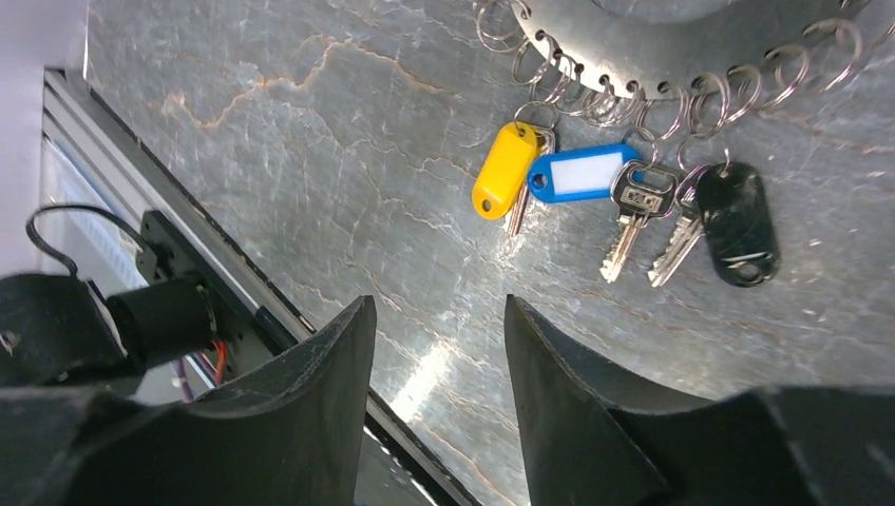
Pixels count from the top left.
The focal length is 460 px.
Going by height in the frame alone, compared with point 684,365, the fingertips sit higher.
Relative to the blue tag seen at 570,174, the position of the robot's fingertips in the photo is lower.
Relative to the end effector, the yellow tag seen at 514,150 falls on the right.
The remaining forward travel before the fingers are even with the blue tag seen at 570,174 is 0.07 m.
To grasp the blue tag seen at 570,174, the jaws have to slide right.
